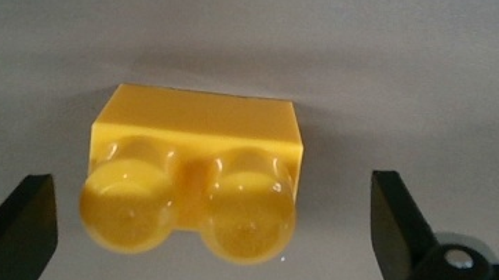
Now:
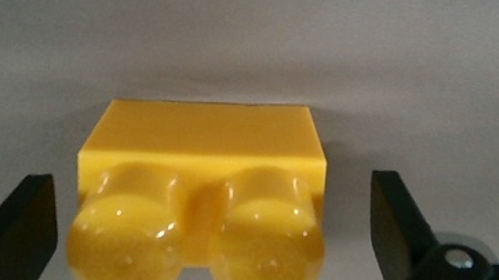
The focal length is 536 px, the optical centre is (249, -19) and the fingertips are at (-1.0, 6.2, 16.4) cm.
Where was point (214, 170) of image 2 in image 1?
[207, 147]
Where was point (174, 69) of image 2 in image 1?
[176, 61]
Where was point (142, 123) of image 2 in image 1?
[146, 105]
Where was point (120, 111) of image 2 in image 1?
[127, 93]
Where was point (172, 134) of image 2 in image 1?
[172, 115]
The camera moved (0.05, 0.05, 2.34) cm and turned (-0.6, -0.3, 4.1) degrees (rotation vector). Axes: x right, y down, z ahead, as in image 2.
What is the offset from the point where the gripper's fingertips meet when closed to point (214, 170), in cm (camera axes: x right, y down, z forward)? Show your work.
Same point in image 1: (207, 147)
Lens distortion: small
Without the rotation = (207, 147) rotated by (0.6, 0.3, -4.1) degrees = (222, 143)
Parallax in y = 143 - 170 = -27 px
Pixels from centre = 143 - (-19) = 162 px
Depth = (focal length · move down - pixels from centre · move ahead) / parallax = (536 · 0.05 - 162 · 2.34) / (-27) = (26.8 - 379.08) / (-27) = -352.28 / (-27) = 13.0 cm
Right of the camera = (x - centre x) · depth / focal length = (214 - 249) · 13.0 / 536 = -0.8 cm
Down from the camera = (y - centre y) · depth / focal length = (170 - (-19)) · 13.0 / 536 = 4.6 cm
From the fingertips = (right, down, depth) - fingertips = (-0.8, 4.6, 13.0) - (-1.0, 6.2, 16.4) = (0.2, -1.6, -3.4) cm
Between the fingers? no
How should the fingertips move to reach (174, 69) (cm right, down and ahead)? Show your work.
Same point in image 1: (176, 61)
Lens distortion: small
Without the rotation = (176, 61) rotated by (0.6, 0.3, -4.1) degrees = (185, 60)
Parallax in x = 185 - 174 = 11 px
Pixels from centre = 185 - 249 = -64 px
Depth = (focal length · move right - pixels from centre · move ahead) / parallax = (536 · 0.05 - (-64) · 2.34) / 11 = (26.8 - (-149.76)) / 11 = 176.56 / 11 = 16.1 cm
Right of the camera = (x - centre x) · depth / focal length = (174 - 249) · 16.1 / 536 = -2.3 cm
Down from the camera = (y - centre y) · depth / focal length = (69 - (-19)) · 16.1 / 536 = 2.6 cm
From the fingertips = (right, down, depth) - fingertips = (-2.3, 2.6, 16.1) - (-1.0, 6.2, 16.4) = (-1.3, -3.6, -0.3) cm
Between the fingers? no
